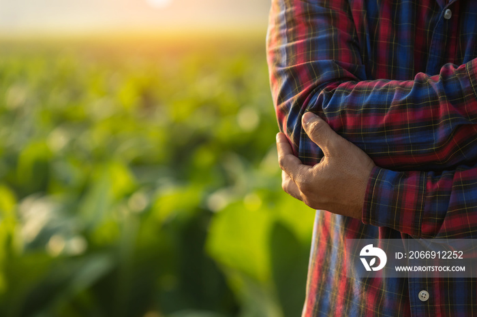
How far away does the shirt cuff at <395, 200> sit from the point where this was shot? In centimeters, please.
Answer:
About 95.5 cm.
